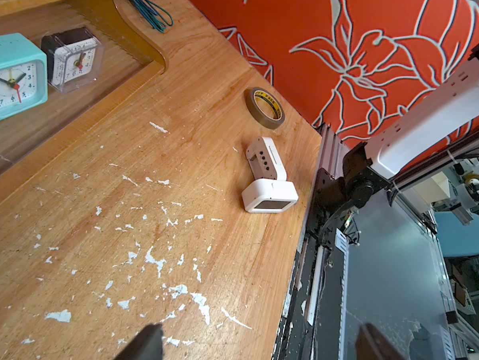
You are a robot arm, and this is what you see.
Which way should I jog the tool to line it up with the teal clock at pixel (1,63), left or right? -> Left
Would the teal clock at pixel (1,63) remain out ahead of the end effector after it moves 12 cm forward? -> Yes
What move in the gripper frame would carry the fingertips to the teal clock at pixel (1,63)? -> 21.9 cm to the left, 7.1 cm up, 18.6 cm forward
